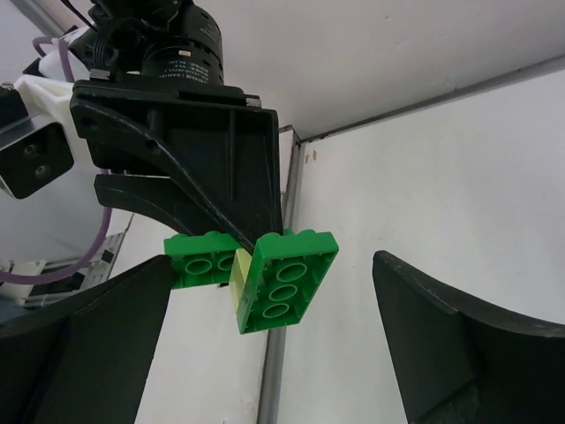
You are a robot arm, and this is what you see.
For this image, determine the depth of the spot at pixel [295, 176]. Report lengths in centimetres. 77 cm
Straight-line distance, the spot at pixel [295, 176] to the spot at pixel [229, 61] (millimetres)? 282 mm
